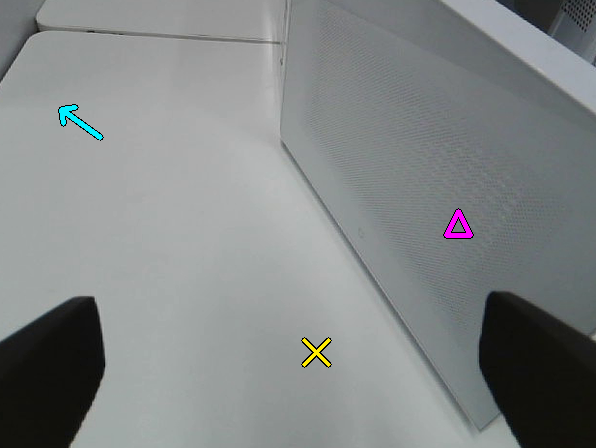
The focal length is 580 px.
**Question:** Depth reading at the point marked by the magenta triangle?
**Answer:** 31.7 cm

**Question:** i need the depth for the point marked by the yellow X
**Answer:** 38.4 cm

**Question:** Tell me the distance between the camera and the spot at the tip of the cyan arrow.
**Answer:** 52.0 cm

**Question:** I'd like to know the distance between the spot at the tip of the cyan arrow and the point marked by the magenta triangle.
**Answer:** 37.1 cm

